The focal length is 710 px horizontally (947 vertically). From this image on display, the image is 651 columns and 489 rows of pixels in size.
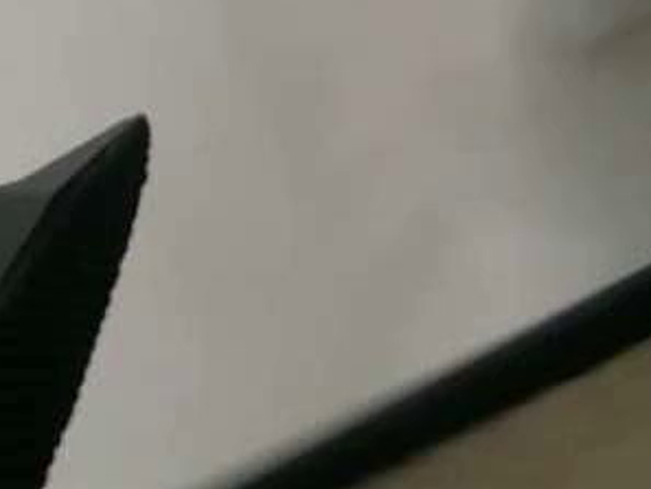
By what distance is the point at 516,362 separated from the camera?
0.54 m

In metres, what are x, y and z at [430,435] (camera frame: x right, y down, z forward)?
(0.082, 0.109, 0.554)

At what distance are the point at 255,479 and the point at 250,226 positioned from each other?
162 millimetres

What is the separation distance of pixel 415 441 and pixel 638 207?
21.4cm

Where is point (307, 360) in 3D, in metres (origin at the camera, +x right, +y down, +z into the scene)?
(-0.012, 0.062, 0.521)

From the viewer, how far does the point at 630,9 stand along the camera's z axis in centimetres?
40.8

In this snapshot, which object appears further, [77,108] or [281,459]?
[281,459]

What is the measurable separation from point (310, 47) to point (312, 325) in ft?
0.51

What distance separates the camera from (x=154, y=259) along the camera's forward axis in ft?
1.54

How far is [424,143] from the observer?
0.47 metres

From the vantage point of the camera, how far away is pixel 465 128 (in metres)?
0.47

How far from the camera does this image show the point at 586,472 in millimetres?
506

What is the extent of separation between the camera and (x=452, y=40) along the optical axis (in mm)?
441

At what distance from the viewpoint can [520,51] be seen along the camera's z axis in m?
0.45

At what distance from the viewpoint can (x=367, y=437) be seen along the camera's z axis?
1.801 ft

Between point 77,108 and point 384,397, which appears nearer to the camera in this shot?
point 77,108

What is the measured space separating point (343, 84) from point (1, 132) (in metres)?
0.20

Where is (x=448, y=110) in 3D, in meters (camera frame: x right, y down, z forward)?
(0.081, -0.066, 0.460)

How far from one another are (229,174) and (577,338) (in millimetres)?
284

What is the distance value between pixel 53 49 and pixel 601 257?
1.292 feet
